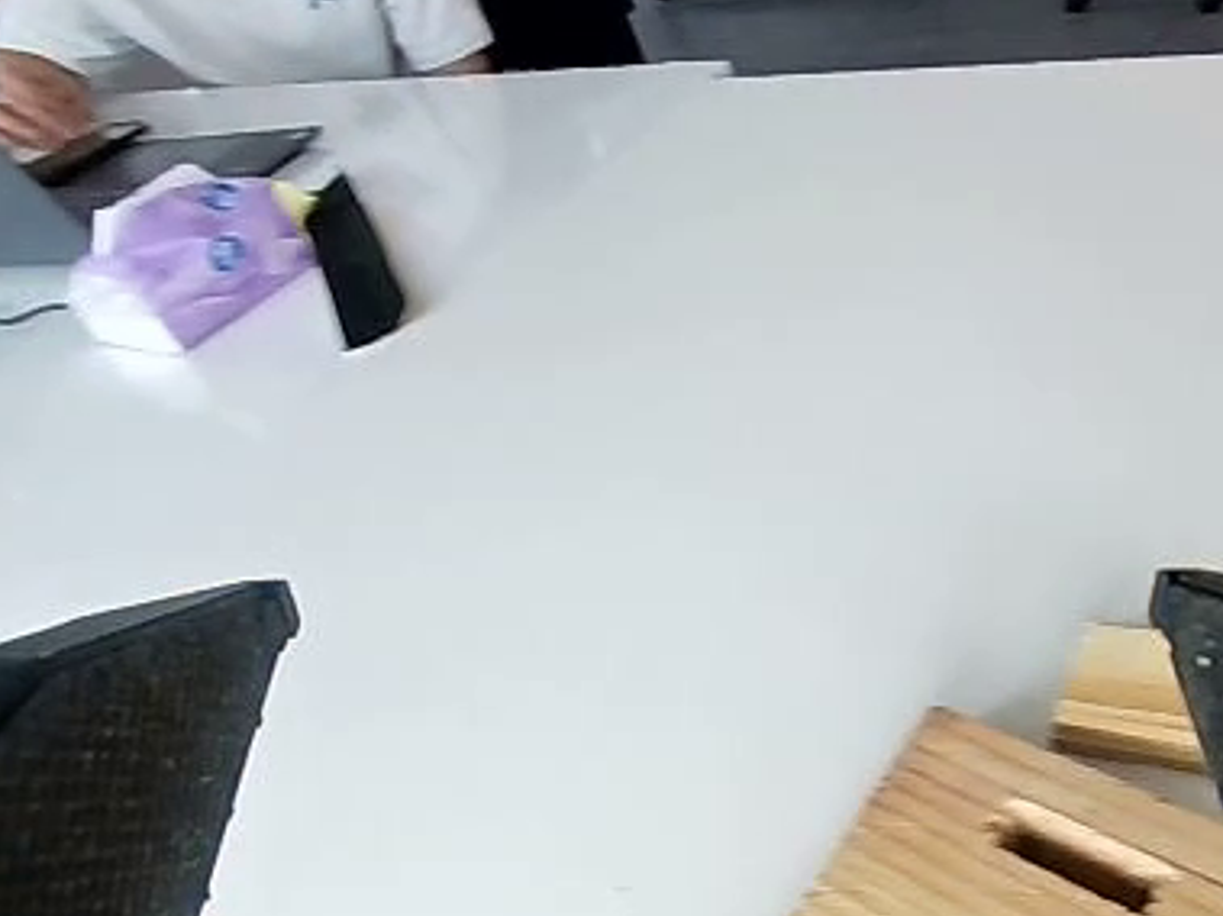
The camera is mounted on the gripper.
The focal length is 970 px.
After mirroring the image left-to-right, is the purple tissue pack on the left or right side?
Right

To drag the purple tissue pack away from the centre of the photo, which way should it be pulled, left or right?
Left

